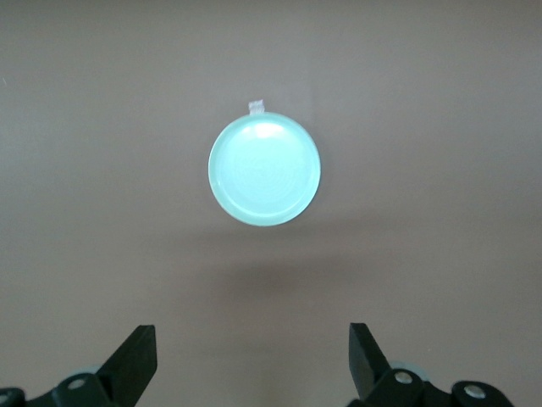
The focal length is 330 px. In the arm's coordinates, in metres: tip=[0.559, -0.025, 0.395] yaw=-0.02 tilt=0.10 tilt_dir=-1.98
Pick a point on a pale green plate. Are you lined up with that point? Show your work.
Pale green plate: pixel (265, 171)
Where the gripper would land: (276, 201)
Offset right in the picture ≈ -0.017 m
Offset up in the picture ≈ 0.051 m
Picture right, in the arm's axes = (cos(yaw), sin(yaw)) = (cos(-0.02), sin(-0.02)) = (1.000, -0.020)
Picture up, in the arm's axes = (-sin(yaw), cos(yaw)) = (0.020, 1.000)
Move = offset right × picture right + offset up × picture up = -0.017 × (1.000, -0.020) + 0.051 × (0.020, 1.000) = (-0.016, 0.051) m
New position = tip + move = (0.559, -0.025) + (-0.016, 0.051) = (0.543, 0.026) m
Distance to move = √((-0.016)² + 0.051²) = 0.053 m
Lined up (within 0.02 m)? 0.053 ≥ 0.02, so no
